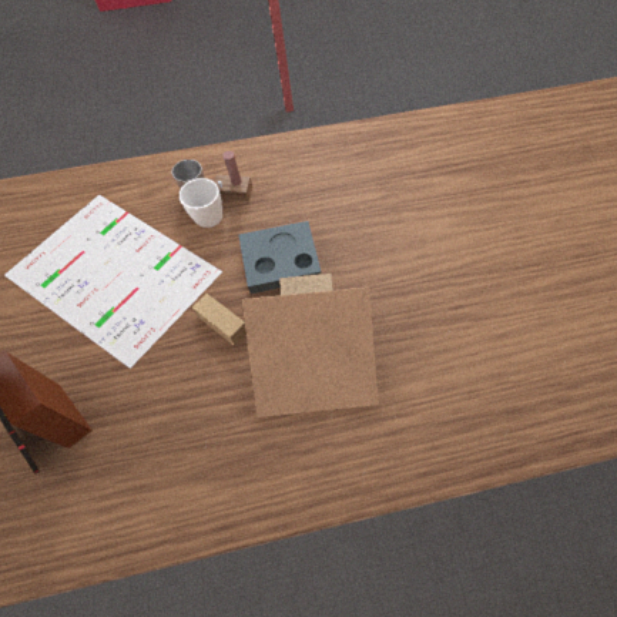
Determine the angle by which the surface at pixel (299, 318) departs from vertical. Around 55°
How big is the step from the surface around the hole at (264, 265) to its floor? Around 1.4 centimetres
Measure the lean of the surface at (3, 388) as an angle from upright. Around 90°
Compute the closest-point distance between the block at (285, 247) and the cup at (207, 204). Around 5.5 centimetres
